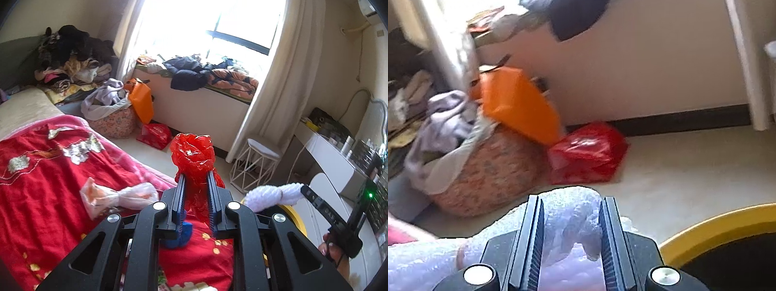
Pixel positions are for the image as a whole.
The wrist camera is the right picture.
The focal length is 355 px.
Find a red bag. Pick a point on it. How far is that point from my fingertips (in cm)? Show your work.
Where the fingertips would meet: at (574, 217), depth ≈ 12.9 cm
Red bag: at (589, 149), depth ≈ 150.4 cm
Ahead = object depth - fingertip depth = 150.4 - 12.9 = 137.5 cm
Right of the fingertips ≈ 7.5 cm
Down from the fingertips ≈ 8.7 cm
Distance = √(ahead² + right² + down²) = √(137.5² + 7.5² + 8.7²) = 138.0 cm
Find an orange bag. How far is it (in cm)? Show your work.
Location: (520, 102)
Edge pixels: (479, 80), (561, 124)
Size in the image = √((561 - 479)² + (124 - 80)²) = 93 px
Real size ≈ 42.7 cm
Distance = focal length × real size / size in the image = 355 × 42.7 / 93 = 163.0 cm
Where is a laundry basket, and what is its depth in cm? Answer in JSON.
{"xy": [486, 176], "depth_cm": 148.1}
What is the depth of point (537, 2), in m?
1.590
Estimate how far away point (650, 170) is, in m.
1.381
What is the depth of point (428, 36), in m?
1.780
